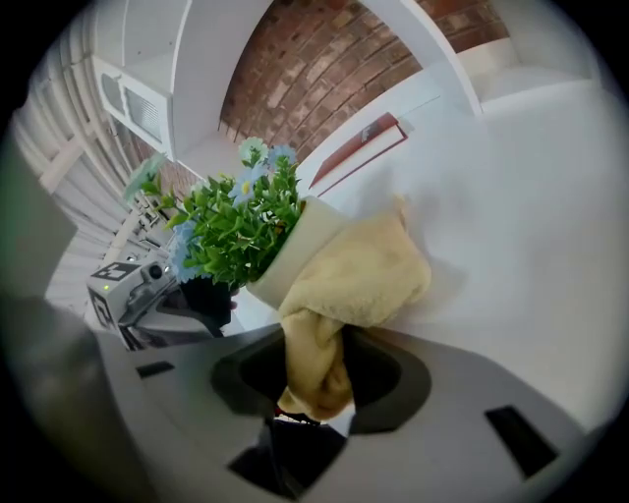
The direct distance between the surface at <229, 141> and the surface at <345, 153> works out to 607 millimeters.
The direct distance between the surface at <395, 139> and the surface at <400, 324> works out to 307 millimeters.
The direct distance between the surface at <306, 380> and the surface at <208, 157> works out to 775 millimeters.
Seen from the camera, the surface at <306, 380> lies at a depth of 74 millimeters.
